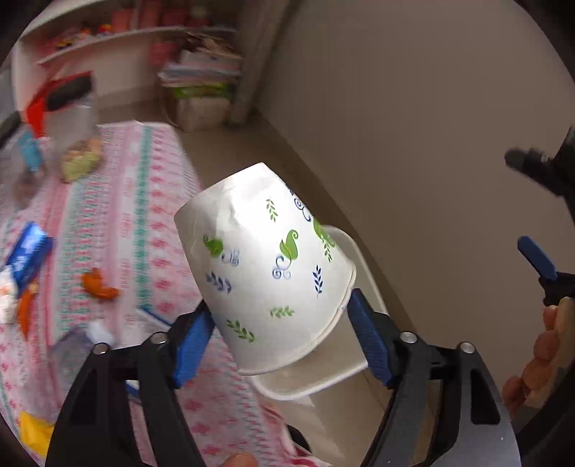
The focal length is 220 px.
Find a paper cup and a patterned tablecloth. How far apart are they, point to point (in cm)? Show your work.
Paper cup: pixel (266, 269), depth ≈ 9.1 cm
Patterned tablecloth: pixel (151, 230), depth ≈ 26.2 cm
Difference in the image plane ≈ 17.3 cm
Depth difference = 26.2 − 9.1 = 17.1 cm
Straight-line distance = √(difference in the image plane² + depth difference²) = √(17.3² + 17.1²) = 24.3 cm
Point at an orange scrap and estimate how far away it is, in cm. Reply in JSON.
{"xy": [99, 286], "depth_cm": 18.2}
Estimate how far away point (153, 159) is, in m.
0.33
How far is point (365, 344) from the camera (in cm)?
8.5
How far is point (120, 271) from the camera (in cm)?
21.7
